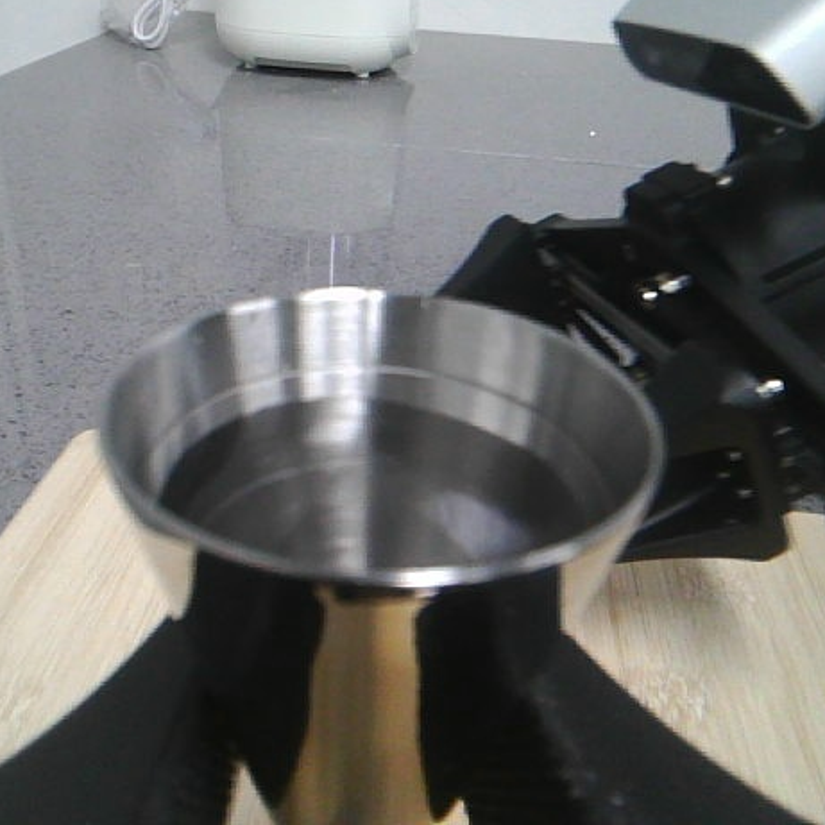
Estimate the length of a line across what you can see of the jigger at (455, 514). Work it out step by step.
Real size ≈ 4.3 cm
Edge pixels: (181, 626), (659, 432)
Size in pixels = sqrt((659 - 181)^2 + (626 - 432)^2) = 516 px
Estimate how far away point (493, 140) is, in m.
0.741
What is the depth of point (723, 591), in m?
0.258
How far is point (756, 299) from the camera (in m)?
0.214
